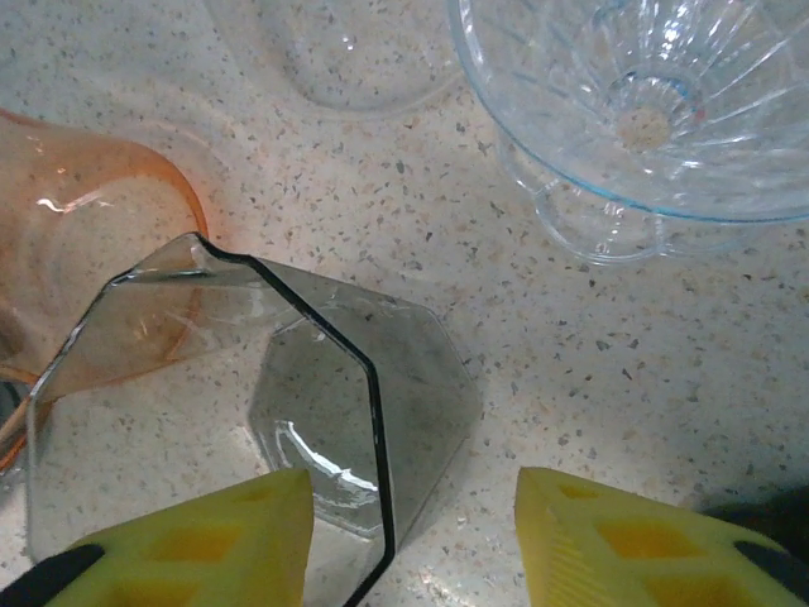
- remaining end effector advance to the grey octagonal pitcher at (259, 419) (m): 0.087
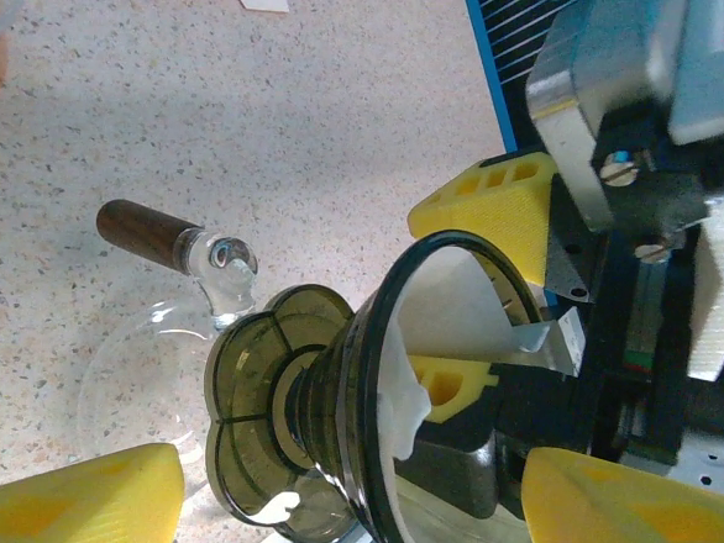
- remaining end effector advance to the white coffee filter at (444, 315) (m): 0.065
